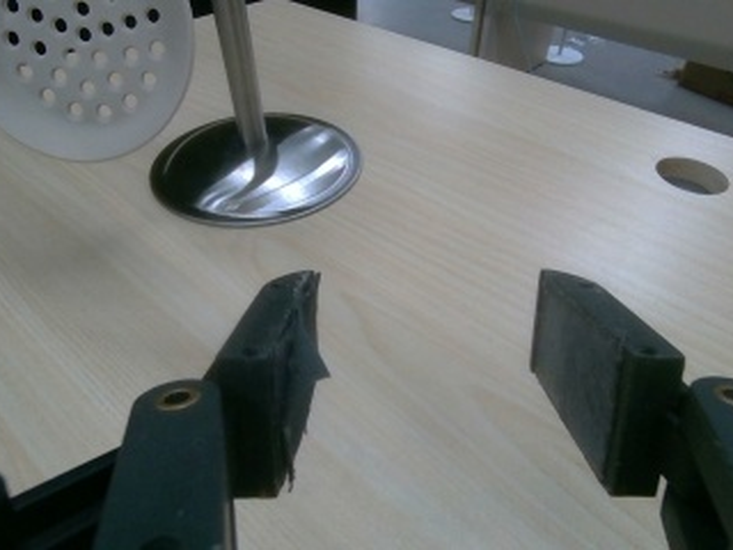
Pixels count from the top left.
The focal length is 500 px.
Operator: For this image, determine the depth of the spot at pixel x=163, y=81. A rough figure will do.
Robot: 9 in.
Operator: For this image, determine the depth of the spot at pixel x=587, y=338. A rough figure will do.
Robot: 3 in.
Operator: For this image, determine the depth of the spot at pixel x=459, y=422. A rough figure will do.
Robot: 8 in.
